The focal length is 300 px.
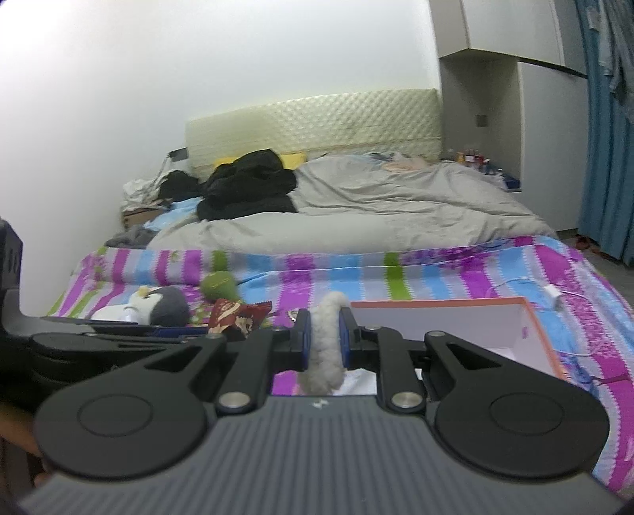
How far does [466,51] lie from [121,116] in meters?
2.372

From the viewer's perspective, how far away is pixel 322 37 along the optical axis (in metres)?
1.671

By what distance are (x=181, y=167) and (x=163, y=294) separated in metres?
1.787

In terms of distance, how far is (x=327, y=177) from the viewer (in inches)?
45.78

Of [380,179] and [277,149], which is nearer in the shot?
[380,179]

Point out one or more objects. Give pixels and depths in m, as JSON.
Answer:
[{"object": "white fluffy toy", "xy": [323, 356], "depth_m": 0.124}]

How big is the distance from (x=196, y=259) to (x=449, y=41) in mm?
1858

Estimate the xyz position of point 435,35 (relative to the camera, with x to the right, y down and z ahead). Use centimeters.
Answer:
(79.0, -146.2, 152.9)

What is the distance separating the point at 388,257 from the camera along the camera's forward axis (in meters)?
0.741

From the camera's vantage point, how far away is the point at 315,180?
3.847 ft

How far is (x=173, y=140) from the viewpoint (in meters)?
1.978

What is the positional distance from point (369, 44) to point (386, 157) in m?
1.039

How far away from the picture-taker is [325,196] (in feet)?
3.683

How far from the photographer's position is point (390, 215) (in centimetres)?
87.3

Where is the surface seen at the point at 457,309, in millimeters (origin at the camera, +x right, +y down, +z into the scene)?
(221, 99, 434)

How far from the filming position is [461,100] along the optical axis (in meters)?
1.744

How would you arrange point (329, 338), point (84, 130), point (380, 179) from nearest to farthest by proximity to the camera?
point (329, 338), point (380, 179), point (84, 130)

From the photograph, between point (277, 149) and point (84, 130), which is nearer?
point (84, 130)
